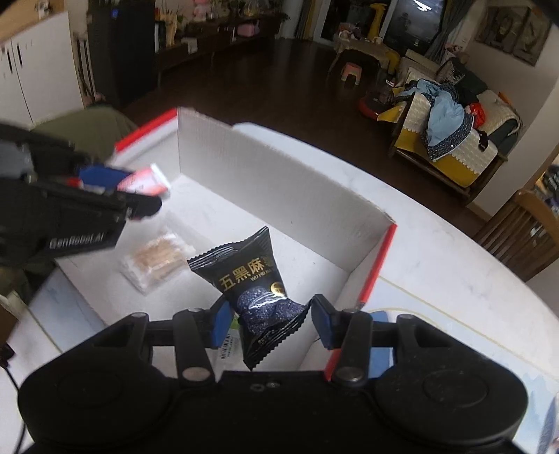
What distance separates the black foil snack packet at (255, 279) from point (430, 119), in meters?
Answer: 1.59
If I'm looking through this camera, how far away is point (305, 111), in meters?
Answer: 1.82
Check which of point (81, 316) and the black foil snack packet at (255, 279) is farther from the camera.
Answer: point (81, 316)
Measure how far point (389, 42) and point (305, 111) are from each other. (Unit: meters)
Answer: 2.89
